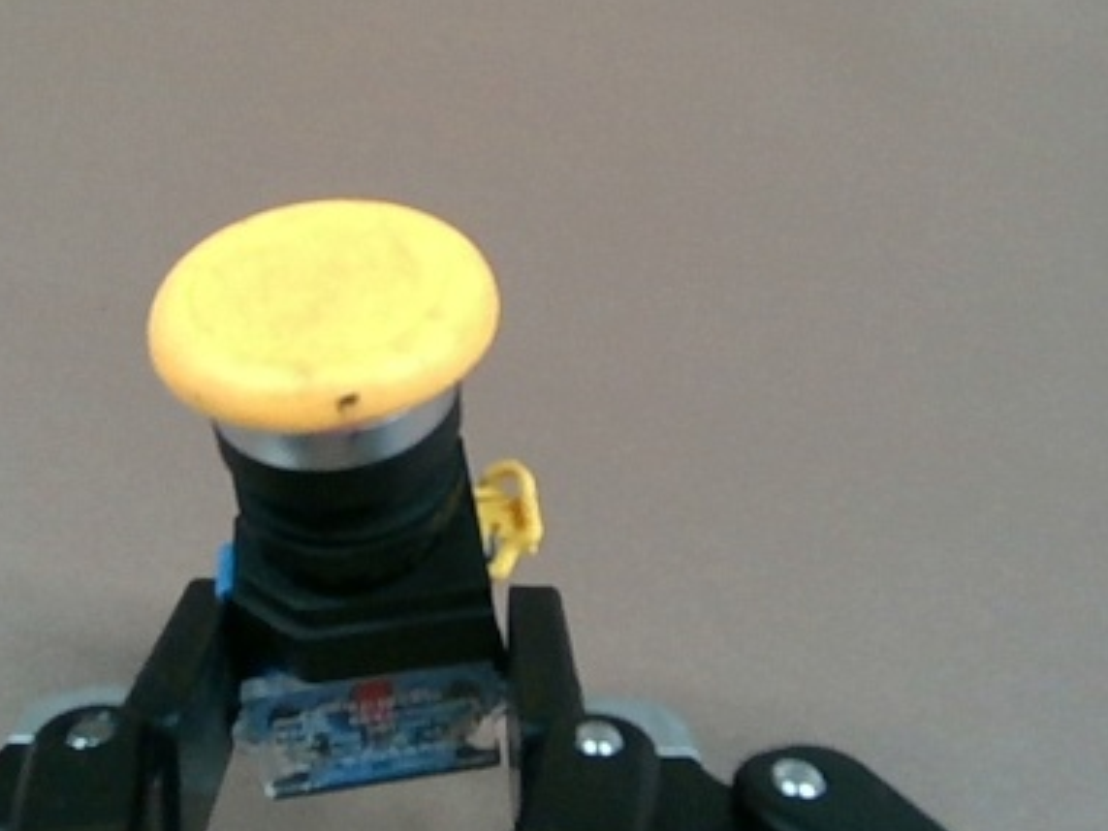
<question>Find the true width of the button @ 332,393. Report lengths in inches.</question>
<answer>I'd estimate 1.5 inches.</answer>
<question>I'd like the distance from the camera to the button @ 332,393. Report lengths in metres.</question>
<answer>Roughly 0.114 metres.</answer>
